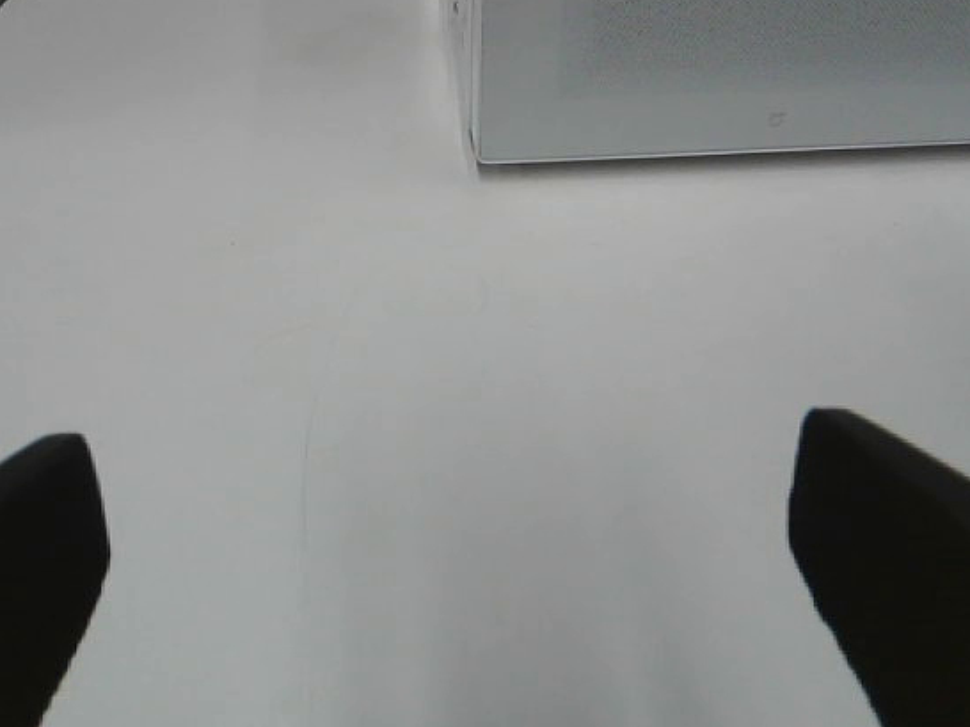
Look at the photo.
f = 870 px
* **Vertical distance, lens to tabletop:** 36 cm
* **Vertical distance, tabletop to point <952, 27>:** 9 cm
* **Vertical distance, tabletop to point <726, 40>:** 9 cm
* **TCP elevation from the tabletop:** 25 cm
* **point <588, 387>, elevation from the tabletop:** 0 cm
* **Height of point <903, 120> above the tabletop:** 3 cm
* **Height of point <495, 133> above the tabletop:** 4 cm
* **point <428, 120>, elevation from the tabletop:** 0 cm
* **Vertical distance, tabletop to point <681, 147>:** 2 cm
